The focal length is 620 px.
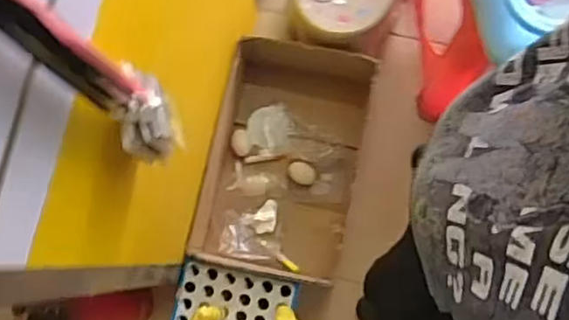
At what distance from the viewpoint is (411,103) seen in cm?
148.2

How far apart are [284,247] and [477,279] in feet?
3.409

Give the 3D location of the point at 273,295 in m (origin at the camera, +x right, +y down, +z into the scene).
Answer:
(-0.024, 0.281, 1.284)

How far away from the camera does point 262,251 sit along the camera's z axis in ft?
4.581

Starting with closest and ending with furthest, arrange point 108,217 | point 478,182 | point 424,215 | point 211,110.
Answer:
point 478,182 < point 424,215 < point 108,217 < point 211,110

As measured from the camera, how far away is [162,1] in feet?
3.927

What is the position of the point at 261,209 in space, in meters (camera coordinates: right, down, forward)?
(-0.052, 0.113, 1.414)

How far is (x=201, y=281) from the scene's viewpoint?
1296 millimetres

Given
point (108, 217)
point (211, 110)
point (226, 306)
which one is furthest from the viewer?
point (211, 110)

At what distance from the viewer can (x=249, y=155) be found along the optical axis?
4.723 feet

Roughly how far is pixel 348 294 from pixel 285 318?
36.3cm

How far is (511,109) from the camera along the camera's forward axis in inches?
15.46

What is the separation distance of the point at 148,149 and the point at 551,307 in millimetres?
576

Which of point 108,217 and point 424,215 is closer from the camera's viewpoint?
point 424,215

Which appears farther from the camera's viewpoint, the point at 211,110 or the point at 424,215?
the point at 211,110

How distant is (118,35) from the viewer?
116.7 cm

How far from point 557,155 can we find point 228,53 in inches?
43.58

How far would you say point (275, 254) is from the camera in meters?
1.398

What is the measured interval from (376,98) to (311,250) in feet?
1.275

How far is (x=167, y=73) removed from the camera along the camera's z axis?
4.328 ft

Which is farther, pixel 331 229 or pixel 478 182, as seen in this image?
pixel 331 229

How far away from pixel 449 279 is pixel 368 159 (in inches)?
40.83

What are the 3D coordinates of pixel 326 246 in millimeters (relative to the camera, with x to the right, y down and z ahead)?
(97, 198, 1418)
